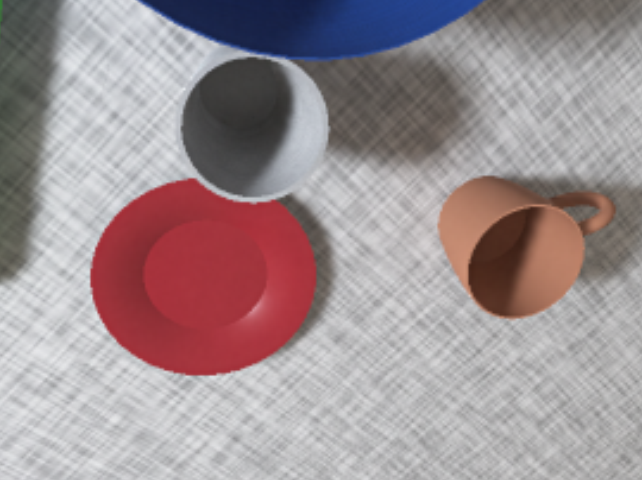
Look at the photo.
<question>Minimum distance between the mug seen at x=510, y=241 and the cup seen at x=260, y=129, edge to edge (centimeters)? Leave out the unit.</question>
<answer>12</answer>
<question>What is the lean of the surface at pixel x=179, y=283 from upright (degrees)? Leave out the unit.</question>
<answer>90</answer>
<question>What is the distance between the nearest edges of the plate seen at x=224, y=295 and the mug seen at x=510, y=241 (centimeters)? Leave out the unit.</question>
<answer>9</answer>
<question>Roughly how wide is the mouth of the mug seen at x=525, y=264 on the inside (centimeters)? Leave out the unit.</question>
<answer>8</answer>
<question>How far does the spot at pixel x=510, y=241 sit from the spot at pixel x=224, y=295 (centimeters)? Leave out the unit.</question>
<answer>21</answer>
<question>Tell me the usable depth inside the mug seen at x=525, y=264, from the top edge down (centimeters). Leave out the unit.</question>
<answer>7</answer>
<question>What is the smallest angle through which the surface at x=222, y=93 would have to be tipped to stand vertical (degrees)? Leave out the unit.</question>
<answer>90</answer>
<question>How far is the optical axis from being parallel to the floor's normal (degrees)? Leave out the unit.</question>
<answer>26</answer>
